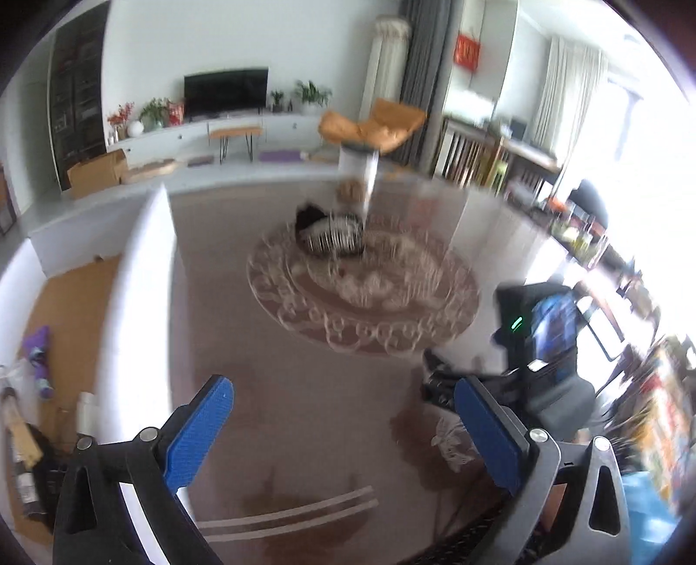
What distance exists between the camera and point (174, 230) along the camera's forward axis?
0.39m

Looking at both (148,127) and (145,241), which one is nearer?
(145,241)

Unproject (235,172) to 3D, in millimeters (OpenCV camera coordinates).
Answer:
(-898, -1089, 1956)

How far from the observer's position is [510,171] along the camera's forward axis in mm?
2545

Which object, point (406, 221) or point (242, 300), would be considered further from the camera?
point (406, 221)

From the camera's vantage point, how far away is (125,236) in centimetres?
31.7

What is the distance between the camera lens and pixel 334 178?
0.65 metres

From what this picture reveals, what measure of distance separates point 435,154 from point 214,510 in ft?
9.54

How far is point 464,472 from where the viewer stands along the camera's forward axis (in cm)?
20.4

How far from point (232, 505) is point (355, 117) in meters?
3.34

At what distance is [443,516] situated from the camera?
172mm

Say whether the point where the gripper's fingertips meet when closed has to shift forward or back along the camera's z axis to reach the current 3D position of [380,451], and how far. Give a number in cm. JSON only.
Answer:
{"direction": "forward", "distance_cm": 8.7}

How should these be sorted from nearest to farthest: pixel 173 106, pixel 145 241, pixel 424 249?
pixel 145 241
pixel 424 249
pixel 173 106

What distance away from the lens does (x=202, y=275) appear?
0.34 m

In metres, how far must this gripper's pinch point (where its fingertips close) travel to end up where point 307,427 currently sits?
0.13

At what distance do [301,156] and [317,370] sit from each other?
8.001ft

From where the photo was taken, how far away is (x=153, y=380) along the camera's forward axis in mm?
186

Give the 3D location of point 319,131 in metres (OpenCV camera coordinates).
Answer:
(-0.173, -1.373, 1.843)

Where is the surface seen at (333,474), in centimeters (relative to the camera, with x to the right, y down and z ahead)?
(-0.7, 14.9, 19.8)

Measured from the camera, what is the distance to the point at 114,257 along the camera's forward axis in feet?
1.05

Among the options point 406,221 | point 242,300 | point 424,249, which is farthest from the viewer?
point 406,221

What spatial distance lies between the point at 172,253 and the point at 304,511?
0.39 metres

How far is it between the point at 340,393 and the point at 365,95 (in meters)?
3.13

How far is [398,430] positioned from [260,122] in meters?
2.88

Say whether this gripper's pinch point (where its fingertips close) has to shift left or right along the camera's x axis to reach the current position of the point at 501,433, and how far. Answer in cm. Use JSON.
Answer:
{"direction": "right", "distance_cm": 5.1}

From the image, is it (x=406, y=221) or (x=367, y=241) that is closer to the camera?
(x=367, y=241)

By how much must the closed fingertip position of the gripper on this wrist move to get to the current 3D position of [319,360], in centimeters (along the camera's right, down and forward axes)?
(-2.3, 2.8, 14.9)
